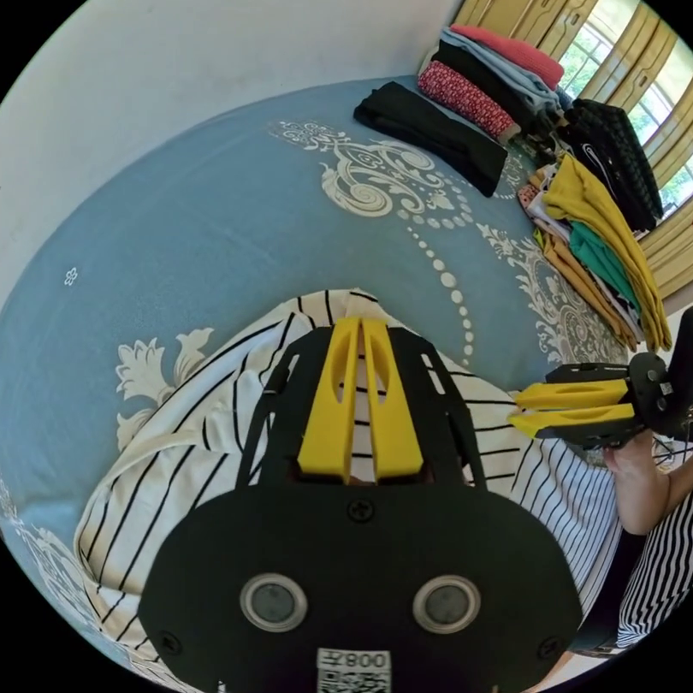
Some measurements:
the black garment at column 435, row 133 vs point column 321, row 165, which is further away It's the black garment at column 435, row 133.
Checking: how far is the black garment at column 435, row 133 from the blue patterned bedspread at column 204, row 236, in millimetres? My estimate is 475 mm.
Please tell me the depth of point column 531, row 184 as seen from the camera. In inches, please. Close to 17.1 in.
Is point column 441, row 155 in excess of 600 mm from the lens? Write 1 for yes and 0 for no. 0
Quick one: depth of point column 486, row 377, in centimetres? Around 24.4 cm.
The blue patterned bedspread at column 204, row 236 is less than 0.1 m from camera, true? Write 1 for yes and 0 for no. 0
